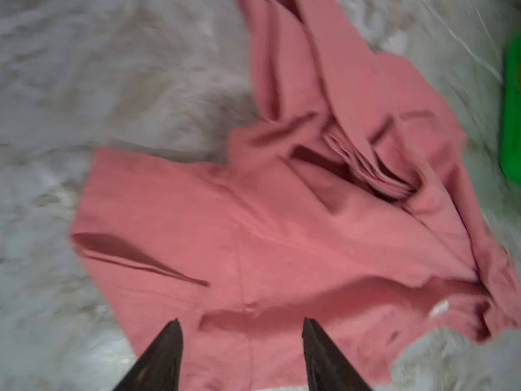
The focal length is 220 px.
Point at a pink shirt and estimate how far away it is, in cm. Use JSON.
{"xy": [273, 239], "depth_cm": 21.8}
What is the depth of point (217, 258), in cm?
20.9
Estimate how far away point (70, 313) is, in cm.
18.0
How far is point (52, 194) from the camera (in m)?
0.178
